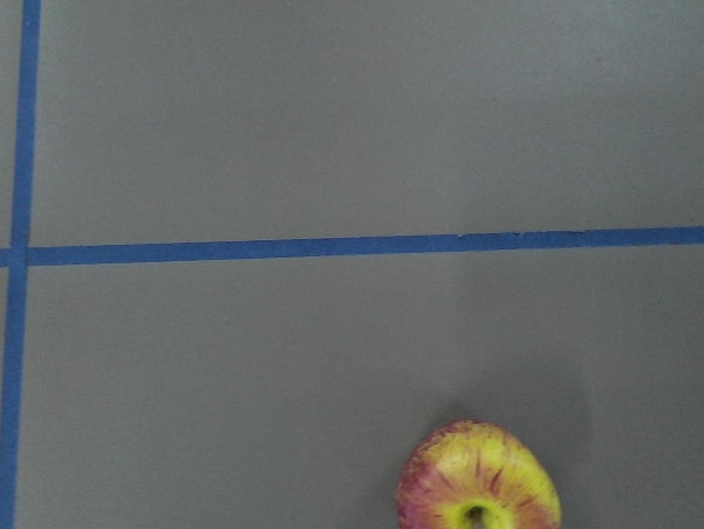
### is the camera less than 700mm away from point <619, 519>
Yes.

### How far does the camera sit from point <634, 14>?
319mm.

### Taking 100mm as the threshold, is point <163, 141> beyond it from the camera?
Yes.

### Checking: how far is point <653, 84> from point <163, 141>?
284mm.

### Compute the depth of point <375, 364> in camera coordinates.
287mm.

